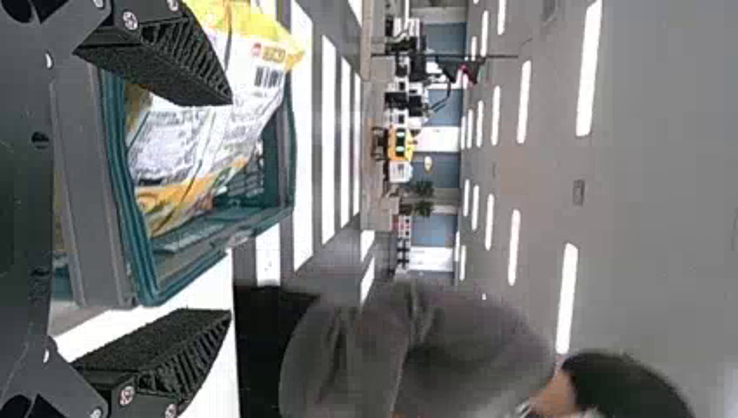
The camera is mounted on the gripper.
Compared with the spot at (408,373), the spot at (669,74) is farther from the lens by 5.9 ft.
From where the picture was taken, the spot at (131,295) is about 0.8 ft away.
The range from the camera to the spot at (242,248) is 7.6 ft.
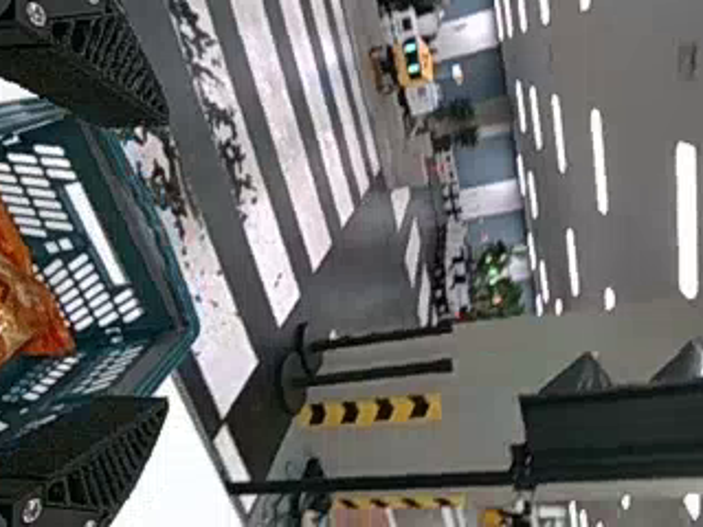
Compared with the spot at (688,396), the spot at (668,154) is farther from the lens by 7.7 ft.
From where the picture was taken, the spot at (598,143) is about 18.5 ft away.
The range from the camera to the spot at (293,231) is 10.0 ft.
